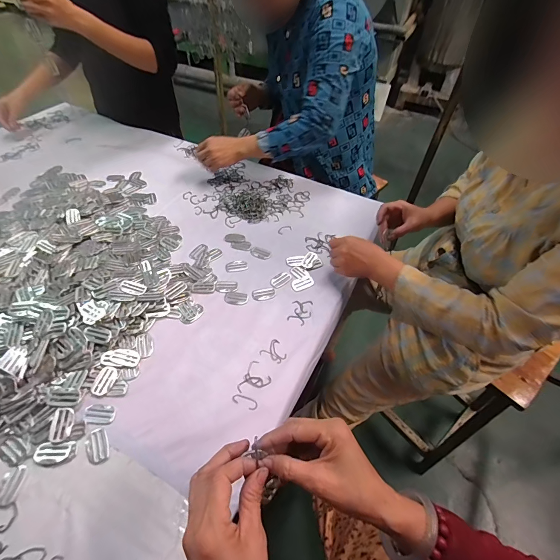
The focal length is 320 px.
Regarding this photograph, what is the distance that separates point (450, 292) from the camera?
20.79 inches

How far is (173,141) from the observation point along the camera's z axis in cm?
103.5

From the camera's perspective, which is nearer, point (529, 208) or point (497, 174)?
point (529, 208)

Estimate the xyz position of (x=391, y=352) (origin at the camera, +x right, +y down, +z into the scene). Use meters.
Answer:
(0.254, 0.165, 0.734)

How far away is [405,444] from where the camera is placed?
3.676ft

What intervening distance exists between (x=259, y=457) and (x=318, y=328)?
1.083 ft

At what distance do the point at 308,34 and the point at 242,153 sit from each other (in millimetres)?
299

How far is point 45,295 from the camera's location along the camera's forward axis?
58.6 cm

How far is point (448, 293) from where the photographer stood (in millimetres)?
525

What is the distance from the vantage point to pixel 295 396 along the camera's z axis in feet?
1.707

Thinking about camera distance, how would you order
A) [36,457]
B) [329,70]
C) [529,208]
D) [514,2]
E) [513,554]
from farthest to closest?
1. [329,70]
2. [514,2]
3. [529,208]
4. [36,457]
5. [513,554]

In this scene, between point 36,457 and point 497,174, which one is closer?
point 36,457

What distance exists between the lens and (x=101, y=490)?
1.387ft

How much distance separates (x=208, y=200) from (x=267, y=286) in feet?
1.078

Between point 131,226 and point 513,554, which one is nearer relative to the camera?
point 513,554

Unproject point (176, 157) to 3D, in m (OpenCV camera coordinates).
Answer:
(-0.315, -0.372, 0.974)

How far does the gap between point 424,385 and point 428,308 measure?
0.231 meters

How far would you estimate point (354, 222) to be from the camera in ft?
2.549

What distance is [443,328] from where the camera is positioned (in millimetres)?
537

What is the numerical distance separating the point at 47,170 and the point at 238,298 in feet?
2.365

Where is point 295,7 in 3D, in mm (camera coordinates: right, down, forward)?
(39, -686, 808)

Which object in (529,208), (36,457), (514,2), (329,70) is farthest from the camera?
(329,70)

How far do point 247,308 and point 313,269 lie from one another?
169 mm
